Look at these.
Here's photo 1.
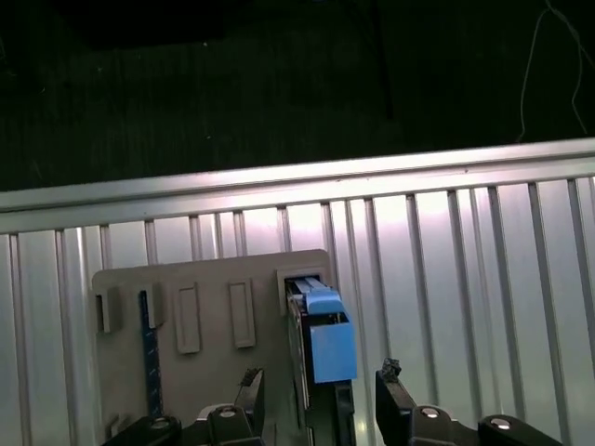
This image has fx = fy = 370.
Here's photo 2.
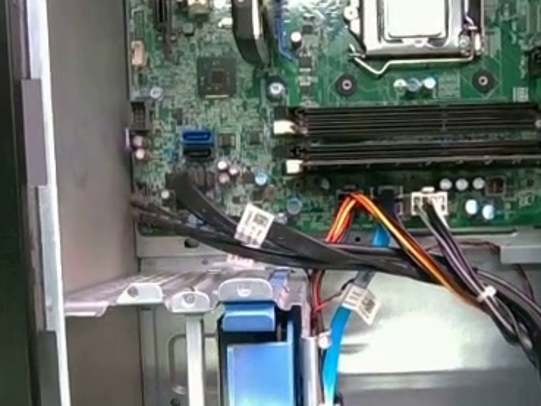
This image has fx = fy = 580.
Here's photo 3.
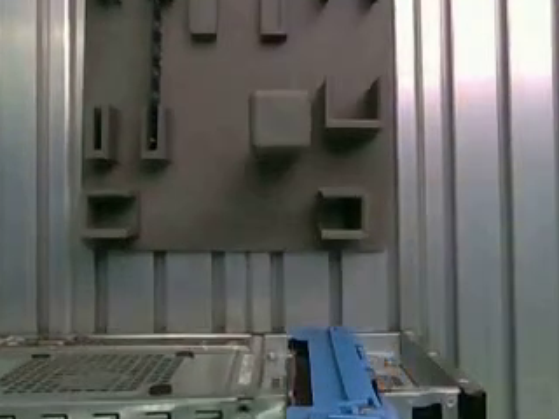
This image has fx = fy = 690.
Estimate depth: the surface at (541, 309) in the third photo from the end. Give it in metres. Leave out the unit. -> 0.338
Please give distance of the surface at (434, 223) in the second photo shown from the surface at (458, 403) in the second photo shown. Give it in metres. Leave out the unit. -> 0.126
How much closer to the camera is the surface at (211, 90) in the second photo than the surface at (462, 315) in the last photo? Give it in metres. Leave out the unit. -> 0.141
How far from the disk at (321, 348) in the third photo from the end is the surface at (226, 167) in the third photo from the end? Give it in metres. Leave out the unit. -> 1.031
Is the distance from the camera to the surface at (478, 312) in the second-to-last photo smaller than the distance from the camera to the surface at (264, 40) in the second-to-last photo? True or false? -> False.
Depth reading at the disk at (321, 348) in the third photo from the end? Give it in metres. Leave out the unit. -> 0.170
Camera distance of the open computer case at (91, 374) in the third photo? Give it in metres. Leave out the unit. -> 0.349
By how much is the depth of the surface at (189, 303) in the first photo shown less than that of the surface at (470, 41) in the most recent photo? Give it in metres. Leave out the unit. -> 0.165
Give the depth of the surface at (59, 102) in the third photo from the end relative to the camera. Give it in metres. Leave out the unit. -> 1.124
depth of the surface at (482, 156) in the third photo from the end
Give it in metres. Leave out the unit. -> 0.343
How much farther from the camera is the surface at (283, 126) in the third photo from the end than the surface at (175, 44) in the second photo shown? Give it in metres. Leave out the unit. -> 0.822
